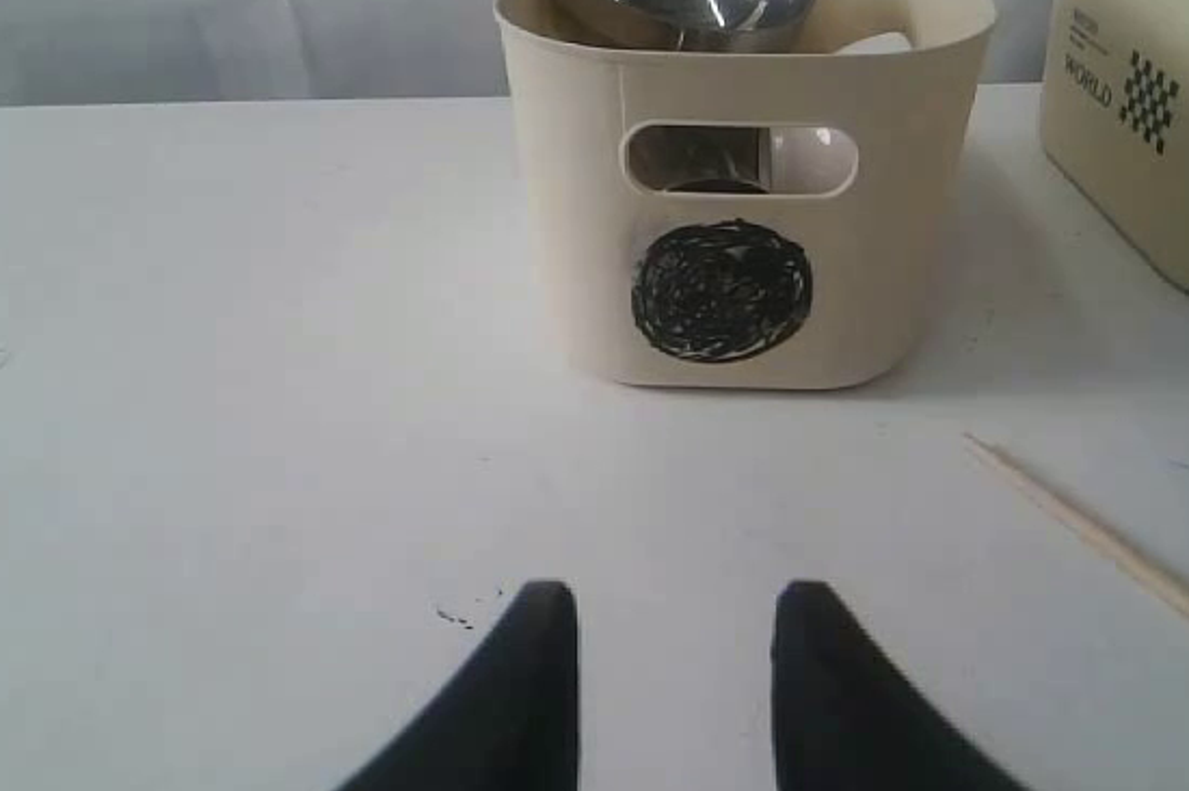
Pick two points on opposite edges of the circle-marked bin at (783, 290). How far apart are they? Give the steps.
Real span ≈ 15.6 cm
Edge pixels: (519, 145), (960, 145)
Apparent span = 960 - 519 = 441 px
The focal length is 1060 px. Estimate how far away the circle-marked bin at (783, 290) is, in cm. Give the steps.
Distance = focal length · real span / apparent span = 1060 · 15.6 / 441 = 37.5 cm
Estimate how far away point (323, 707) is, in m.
0.305
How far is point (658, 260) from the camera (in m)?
0.382
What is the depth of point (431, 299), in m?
0.493
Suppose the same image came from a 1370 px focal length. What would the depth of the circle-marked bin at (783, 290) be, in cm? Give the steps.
Distance = focal length · real span / apparent span = 1370 · 15.6 / 441 = 48.5 cm
